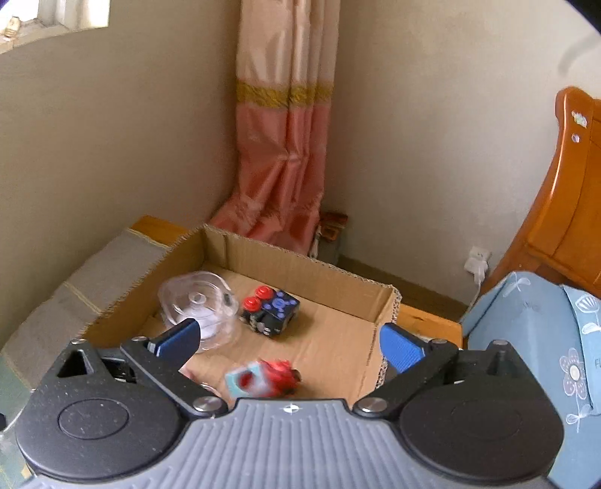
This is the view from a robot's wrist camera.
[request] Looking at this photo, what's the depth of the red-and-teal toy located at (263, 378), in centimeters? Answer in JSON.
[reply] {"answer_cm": 20.5}
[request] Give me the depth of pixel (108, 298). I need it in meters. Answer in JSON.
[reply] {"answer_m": 0.320}
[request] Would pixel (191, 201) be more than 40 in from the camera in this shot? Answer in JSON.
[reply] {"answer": false}
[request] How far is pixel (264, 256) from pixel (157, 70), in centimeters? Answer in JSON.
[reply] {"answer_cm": 42.6}
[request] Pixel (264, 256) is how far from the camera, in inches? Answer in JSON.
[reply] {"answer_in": 13.1}
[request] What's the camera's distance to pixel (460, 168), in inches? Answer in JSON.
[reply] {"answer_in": 30.1}
